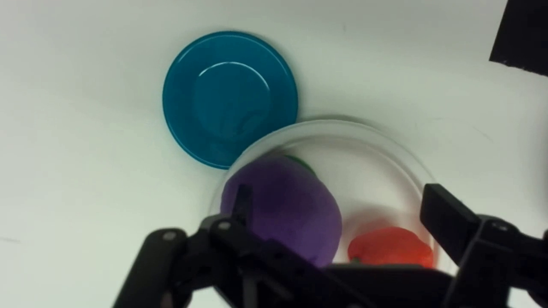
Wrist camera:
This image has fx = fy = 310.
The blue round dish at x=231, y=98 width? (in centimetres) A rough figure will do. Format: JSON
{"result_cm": 10}
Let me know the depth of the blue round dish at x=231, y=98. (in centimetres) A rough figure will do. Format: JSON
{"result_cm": 23}
